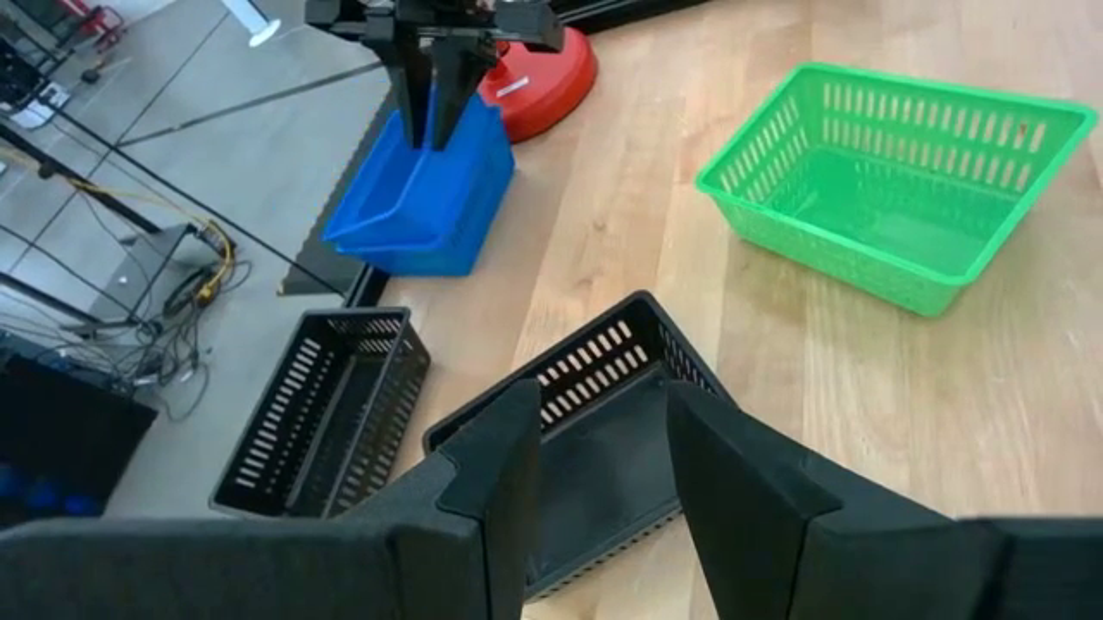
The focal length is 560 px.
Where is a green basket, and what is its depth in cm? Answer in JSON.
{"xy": [879, 178], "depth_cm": 34.3}
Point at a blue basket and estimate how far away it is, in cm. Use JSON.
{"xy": [411, 221], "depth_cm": 39.8}
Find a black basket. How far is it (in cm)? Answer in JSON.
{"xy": [312, 462], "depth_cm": 42.0}
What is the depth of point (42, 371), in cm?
178.8
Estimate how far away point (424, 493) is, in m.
0.064
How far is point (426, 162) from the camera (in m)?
0.409
